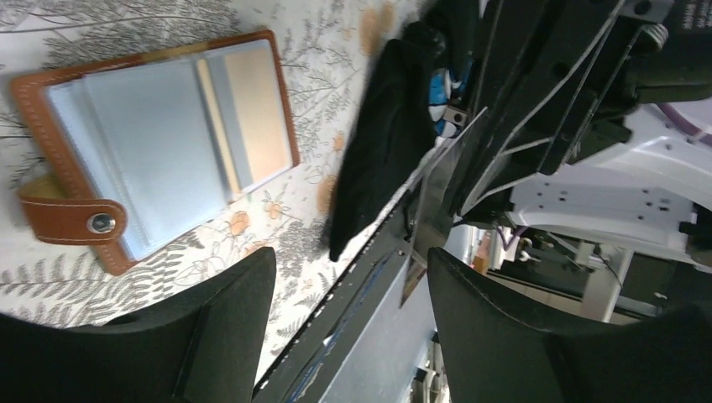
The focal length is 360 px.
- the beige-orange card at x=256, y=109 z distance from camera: 9.6 inches
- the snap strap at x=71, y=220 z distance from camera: 6.2 inches
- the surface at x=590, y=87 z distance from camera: 7.6 inches
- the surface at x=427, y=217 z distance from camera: 7.1 inches
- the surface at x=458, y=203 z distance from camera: 6.5 inches
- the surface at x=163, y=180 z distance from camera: 7.8 inches
